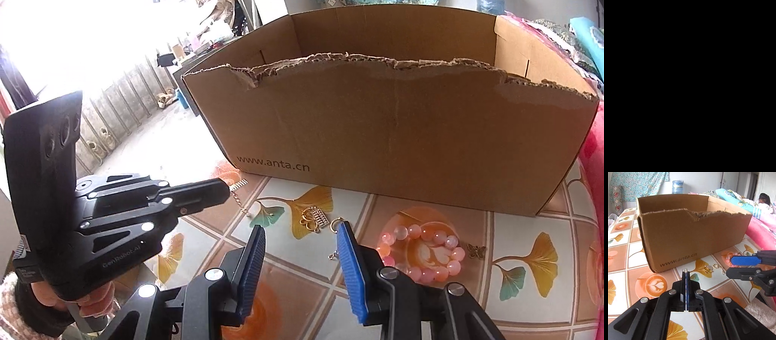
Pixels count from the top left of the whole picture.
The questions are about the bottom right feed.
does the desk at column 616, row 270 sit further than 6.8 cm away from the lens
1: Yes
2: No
1: Yes
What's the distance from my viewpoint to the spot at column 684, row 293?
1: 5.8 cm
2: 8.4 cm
2: 8.4 cm
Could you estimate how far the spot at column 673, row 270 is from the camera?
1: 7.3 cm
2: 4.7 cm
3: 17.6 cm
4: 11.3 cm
3: 17.6 cm
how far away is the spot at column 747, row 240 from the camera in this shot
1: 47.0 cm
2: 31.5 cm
2: 31.5 cm
